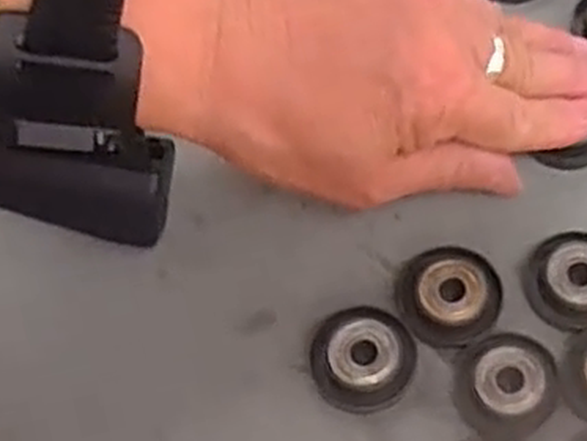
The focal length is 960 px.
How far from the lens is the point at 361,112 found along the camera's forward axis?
0.886 ft

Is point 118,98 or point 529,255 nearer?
point 118,98

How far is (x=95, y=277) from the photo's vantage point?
1.054ft

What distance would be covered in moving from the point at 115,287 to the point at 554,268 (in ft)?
0.461

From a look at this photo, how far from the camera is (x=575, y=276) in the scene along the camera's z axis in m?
0.294

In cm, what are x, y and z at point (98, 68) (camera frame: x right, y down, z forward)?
(-4.8, -3.8, 25.5)

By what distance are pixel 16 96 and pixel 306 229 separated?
0.329 ft

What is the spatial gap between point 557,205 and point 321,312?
88 mm

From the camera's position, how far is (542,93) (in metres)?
0.305

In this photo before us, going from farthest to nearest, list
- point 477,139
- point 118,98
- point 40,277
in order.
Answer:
point 40,277
point 477,139
point 118,98

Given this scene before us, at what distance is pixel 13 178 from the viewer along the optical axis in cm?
29.8

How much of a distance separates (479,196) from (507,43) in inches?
1.98

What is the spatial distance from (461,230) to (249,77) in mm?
89

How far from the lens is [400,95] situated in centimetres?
26.8

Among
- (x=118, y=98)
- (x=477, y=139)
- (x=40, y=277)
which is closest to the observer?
(x=118, y=98)

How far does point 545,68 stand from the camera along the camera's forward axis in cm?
30.6

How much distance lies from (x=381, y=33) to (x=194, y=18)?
0.050 meters

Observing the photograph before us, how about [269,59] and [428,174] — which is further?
[428,174]

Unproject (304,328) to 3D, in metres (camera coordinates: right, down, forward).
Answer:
(0.004, 0.034, 0.303)

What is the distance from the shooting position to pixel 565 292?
0.293 m

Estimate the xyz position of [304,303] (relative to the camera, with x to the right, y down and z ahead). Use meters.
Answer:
(0.004, 0.026, 0.307)

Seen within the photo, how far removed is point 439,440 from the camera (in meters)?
0.285
